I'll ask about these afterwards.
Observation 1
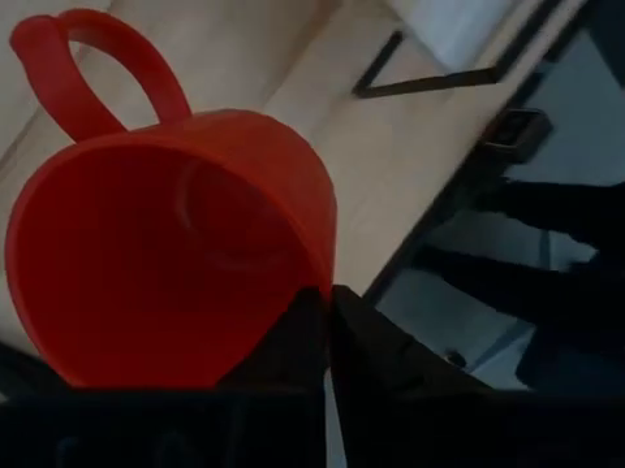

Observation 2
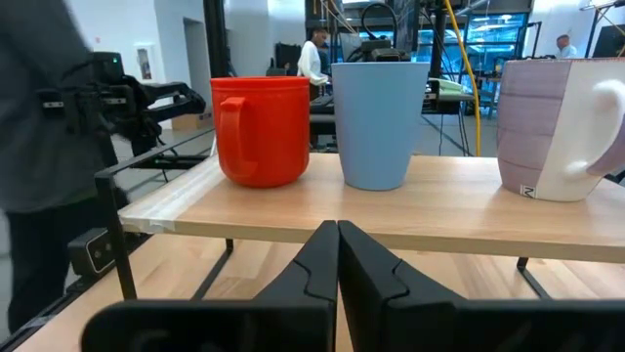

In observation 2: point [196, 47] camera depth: 506.3 cm
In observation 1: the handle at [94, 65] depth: 31.1 cm
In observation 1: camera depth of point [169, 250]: 15.6 cm
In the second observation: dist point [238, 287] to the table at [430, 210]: 25.8 cm
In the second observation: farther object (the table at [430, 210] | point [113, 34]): Point [113, 34]
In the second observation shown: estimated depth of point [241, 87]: 24.0 cm
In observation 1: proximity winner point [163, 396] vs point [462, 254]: Point [163, 396]
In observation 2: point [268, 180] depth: 26.9 cm
